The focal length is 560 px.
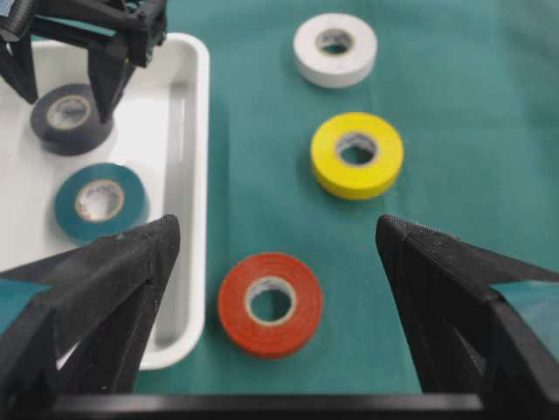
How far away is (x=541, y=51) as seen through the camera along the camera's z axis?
0.523 metres

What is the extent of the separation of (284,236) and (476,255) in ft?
1.053

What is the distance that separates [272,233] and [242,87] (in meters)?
0.153

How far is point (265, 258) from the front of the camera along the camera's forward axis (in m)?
0.408

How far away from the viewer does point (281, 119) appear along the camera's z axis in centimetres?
49.4

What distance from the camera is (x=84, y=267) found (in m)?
0.114

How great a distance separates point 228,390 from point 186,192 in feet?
0.532

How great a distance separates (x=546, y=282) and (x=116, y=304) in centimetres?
8.6

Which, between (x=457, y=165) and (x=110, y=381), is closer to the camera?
(x=110, y=381)

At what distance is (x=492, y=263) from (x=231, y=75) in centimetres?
43.6

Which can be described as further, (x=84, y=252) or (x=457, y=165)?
(x=457, y=165)

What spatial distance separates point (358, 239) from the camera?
0.435 m

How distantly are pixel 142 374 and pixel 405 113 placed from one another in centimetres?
30.8

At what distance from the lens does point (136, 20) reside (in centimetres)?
35.2

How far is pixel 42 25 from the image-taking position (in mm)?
370

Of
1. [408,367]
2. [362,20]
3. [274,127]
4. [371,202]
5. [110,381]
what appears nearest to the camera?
[110,381]

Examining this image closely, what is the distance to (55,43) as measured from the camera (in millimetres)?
485

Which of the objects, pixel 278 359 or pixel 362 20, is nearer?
pixel 278 359

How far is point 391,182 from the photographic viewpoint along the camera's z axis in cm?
45.0

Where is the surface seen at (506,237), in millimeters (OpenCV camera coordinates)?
(182, 24, 432)

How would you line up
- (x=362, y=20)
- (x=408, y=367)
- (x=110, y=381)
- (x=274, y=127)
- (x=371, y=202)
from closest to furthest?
(x=110, y=381)
(x=408, y=367)
(x=371, y=202)
(x=274, y=127)
(x=362, y=20)

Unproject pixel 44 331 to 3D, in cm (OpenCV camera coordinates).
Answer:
(-3.7, 2.0, 9.0)

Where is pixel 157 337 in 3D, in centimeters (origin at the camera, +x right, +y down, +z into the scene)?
(-8.3, 9.5, 40.1)
